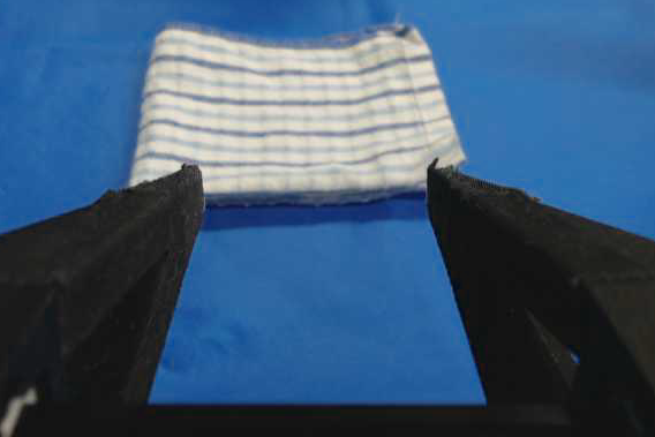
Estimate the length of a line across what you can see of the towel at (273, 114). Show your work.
True span ≈ 18.6 cm
Edges: (142, 114), (449, 114)
Apparent span = 449 − 142 = 307 px
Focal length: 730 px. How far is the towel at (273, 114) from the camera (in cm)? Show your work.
Depth = focal length × true span ÷ apparent span = 730 × 18.6 ÷ 307 = 44.2 cm
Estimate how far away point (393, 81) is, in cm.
46.5
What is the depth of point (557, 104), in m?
0.470
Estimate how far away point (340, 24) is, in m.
0.523
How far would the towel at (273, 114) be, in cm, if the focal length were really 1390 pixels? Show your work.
Depth = focal length × true span ÷ apparent span = 1390 × 18.6 ÷ 307 = 84.2 cm
